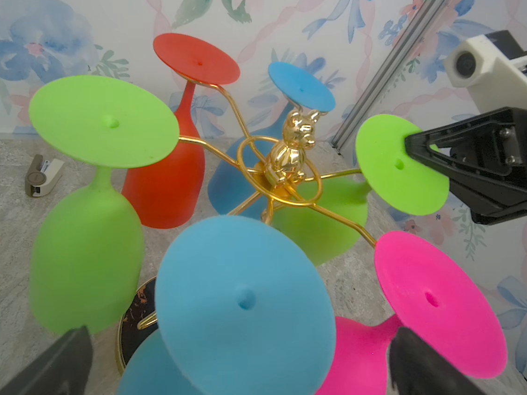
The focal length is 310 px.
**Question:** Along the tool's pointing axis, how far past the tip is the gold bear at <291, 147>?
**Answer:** 12.8 centimetres

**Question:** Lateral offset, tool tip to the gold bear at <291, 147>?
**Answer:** right: 3.7 centimetres

